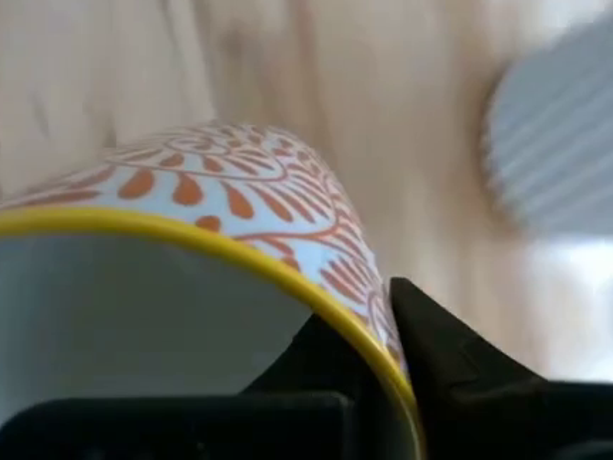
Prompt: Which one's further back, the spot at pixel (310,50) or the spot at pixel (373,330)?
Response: The spot at pixel (310,50).

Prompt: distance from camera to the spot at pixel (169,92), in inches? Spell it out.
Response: Eight inches.

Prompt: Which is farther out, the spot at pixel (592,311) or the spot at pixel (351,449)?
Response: The spot at pixel (592,311).

